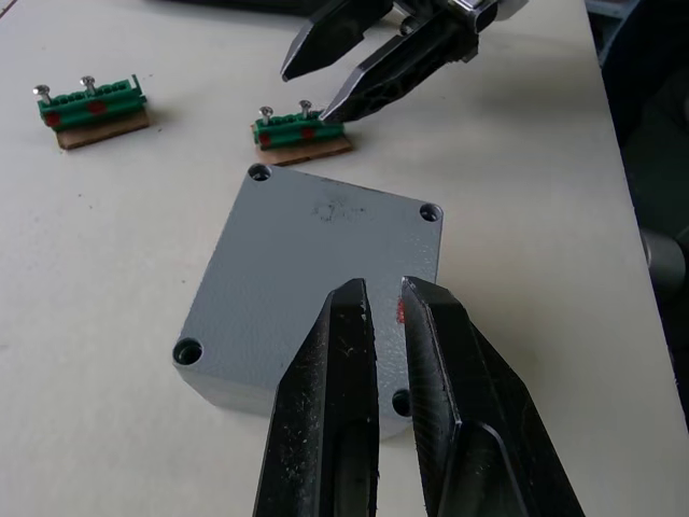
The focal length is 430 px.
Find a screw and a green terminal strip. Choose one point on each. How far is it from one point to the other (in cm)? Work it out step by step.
Screw: pixel (41, 91), depth: about 19.7 cm
Green terminal strip: pixel (80, 108), depth: about 20.8 cm
Offset across the image: about 1.2 cm
Depth offset = 20.8 - 19.7 = 1.1 cm
Straight-line distance = sqrt(offset across the image^2 + depth offset^2) = sqrt(1.2^2 + 1.1^2) = 1.6 cm
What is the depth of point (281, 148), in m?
0.227
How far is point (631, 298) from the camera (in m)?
0.208
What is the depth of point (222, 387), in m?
0.126
